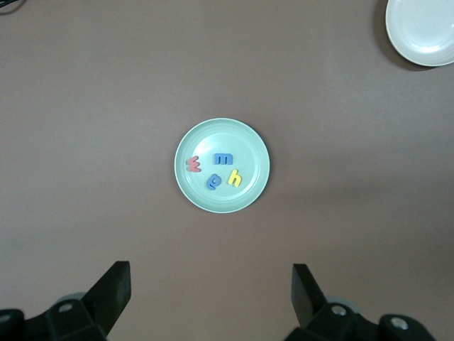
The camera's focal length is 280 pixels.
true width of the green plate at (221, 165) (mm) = 202
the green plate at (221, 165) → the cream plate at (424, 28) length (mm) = 496
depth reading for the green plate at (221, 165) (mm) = 597
